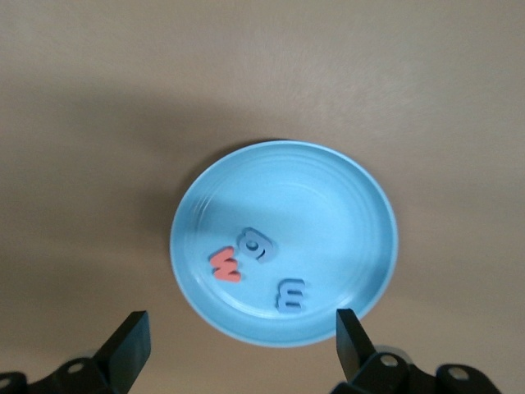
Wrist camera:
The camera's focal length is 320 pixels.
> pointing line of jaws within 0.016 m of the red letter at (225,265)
No
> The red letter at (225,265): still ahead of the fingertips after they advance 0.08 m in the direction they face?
Yes
